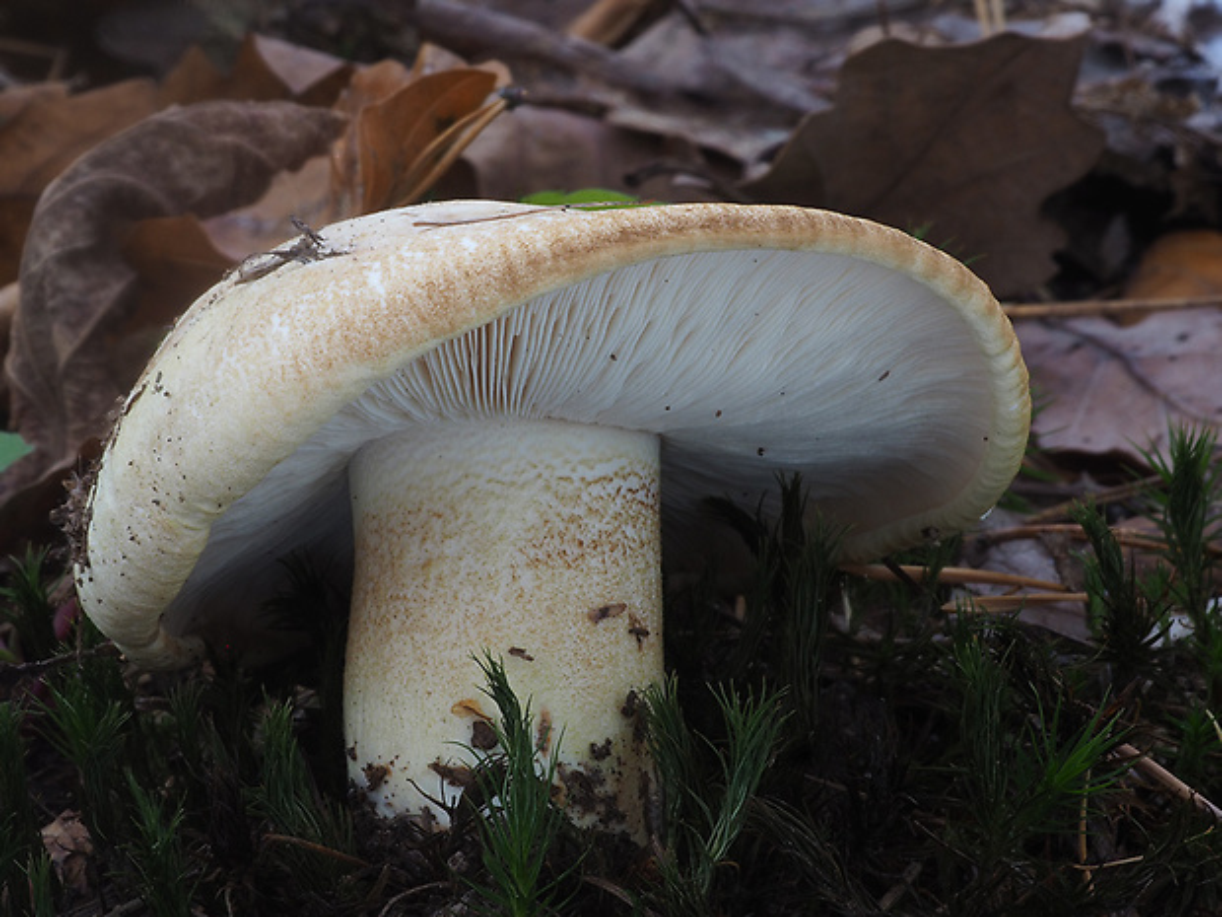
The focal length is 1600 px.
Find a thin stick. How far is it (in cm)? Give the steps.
Location: (952, 576)
Edge pixels: (840, 568), (1067, 588)
Size in pixels = √((1067 - 840)² + (588 - 568)²) = 228 px
Actual size ≈ 3.2 cm
Distance from the camera = focal length × actual size / size in pixels = 1600 × 3.2 / 228 = 22.5 cm
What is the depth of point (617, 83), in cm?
36.9
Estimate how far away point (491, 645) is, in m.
0.191
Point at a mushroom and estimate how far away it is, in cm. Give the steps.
Location: (533, 454)
Edge pixels: (83, 557), (1014, 344)
Size in pixels = √((1014 - 83)² + (557 - 344)²) = 955 px
Actual size ≈ 11.4 cm
Distance from the camera = focal length × actual size / size in pixels = 1600 × 11.4 / 955 = 19.1 cm
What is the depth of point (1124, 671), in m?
0.198
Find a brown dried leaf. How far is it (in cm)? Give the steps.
Location: (950, 148)
Edge pixels: (785, 148), (1100, 148)
Size in pixels = 1100 - 785 = 315 px
Actual size ≈ 5.7 cm
Distance from the camera = focal length × actual size / size in pixels = 1600 × 5.7 / 315 = 29.0 cm
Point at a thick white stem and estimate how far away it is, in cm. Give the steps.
Location: (511, 598)
Edge pixels: (444, 823), (519, 421)
Size in pixels = √((519 - 444)² + (823 - 421)²) = 409 px
Actual size ≈ 5.0 cm
Distance from the camera = focal length × actual size / size in pixels = 1600 × 5.0 / 409 = 19.6 cm
